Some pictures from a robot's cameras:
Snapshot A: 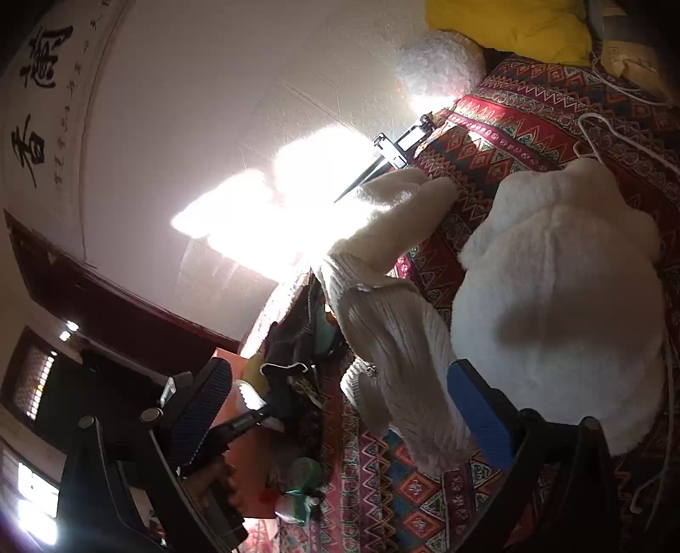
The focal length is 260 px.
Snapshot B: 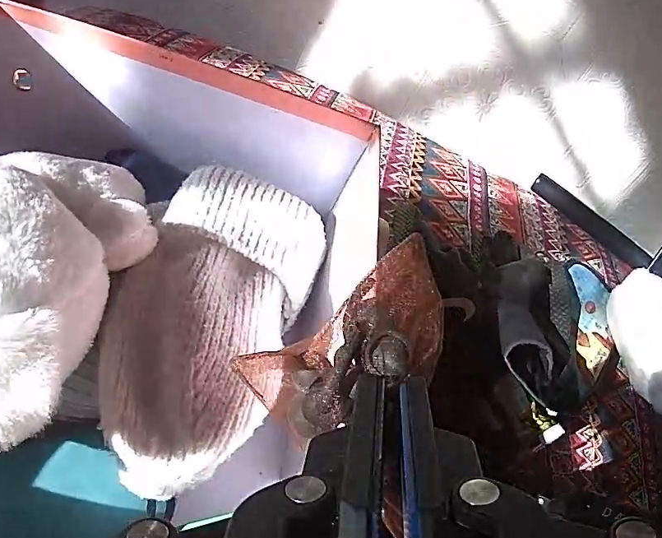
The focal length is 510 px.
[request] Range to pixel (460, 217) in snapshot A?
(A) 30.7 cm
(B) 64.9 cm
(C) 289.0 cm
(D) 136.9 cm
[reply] A
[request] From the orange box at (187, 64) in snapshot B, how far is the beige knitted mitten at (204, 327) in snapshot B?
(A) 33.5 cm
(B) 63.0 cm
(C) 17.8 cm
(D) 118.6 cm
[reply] C
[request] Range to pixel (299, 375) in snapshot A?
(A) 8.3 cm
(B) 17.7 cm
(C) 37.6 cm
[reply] C
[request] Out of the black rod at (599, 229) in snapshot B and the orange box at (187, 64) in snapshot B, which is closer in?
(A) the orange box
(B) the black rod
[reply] A
